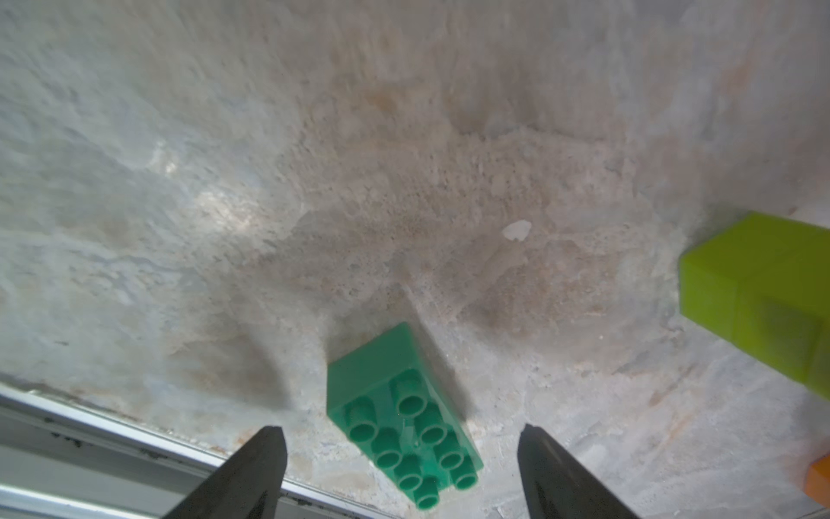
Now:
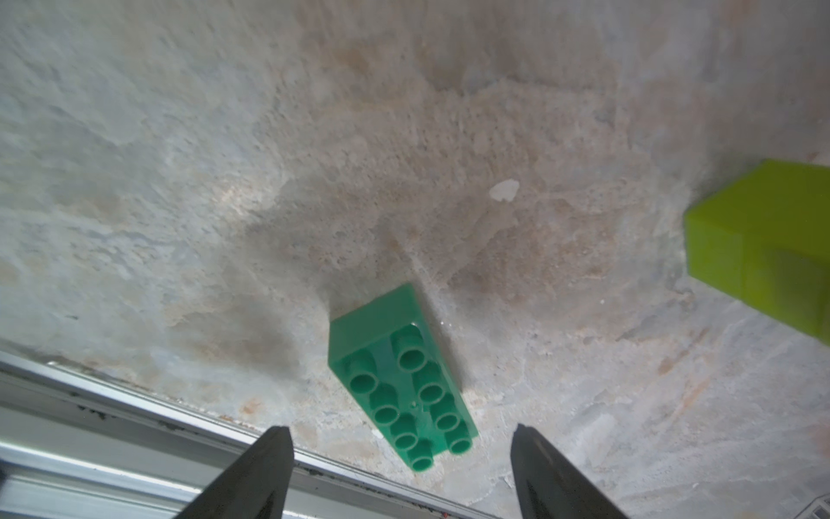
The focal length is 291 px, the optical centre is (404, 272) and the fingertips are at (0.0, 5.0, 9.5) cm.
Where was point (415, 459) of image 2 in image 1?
[421, 498]
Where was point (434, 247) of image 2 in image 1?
[446, 281]
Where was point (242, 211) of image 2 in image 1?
[257, 240]
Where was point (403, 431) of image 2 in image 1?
[408, 473]
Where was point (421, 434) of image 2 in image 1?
[425, 472]
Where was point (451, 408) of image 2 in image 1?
[453, 445]
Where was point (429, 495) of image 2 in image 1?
out of view
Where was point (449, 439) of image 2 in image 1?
[454, 475]
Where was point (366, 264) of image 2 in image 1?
[378, 297]
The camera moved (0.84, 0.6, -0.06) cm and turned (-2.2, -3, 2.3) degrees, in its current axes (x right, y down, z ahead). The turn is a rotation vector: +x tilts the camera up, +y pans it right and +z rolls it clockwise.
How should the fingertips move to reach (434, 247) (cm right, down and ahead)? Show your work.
In image 1: (446, 281)
Lens distortion: small
With the camera's turn undone = (446, 281) rotated by (2.2, 3, -2.3) degrees = (462, 268)
Disparity in x = 462 - 434 = 28 px
Pixels from centre = 462 - 404 = 58 px
Depth = (focal length * move right - pixels from centre * move ahead) / disparity = (291 * 0.84 - 58 * (-0.06)) / 28 = (244.44 - (-3.48)) / 28 = 247.92 / 28 = 8.9 cm
Right of the camera = (x - centre x) * depth / focal length = (434 - 404) * 8.9 / 291 = 0.9 cm
Down from the camera = (y - centre y) * depth / focal length = (247 - 272) * 8.9 / 291 = -0.8 cm
From the fingertips = (right, down, depth) - fingertips = (0.9, -0.8, 8.9) - (0.0, 5.0, 9.5) = (0.9, -5.8, -0.6) cm
Would the fingertips close on that exact spot? no
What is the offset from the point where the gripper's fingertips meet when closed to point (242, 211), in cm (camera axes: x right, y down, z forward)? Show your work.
In image 1: (257, 240)
Lens distortion: small
With the camera's turn undone = (257, 240) rotated by (2.2, 3, -2.3) degrees = (274, 235)
Disparity in x = 274 - 242 = 32 px
Pixels from centre = 274 - 404 = -130 px
Depth = (focal length * move right - pixels from centre * move ahead) / disparity = (291 * 0.84 - (-130) * (-0.06)) / 32 = (244.44 - 7.8) / 32 = 236.64 / 32 = 7.4 cm
Right of the camera = (x - centre x) * depth / focal length = (242 - 404) * 7.4 / 291 = -4.1 cm
Down from the camera = (y - centre y) * depth / focal length = (211 - 272) * 7.4 / 291 = -1.6 cm
From the fingertips = (right, down, depth) - fingertips = (-4.1, -1.6, 7.4) - (0.0, 5.0, 9.5) = (-4.1, -6.6, -2.1) cm
Would the fingertips close on that exact spot? no
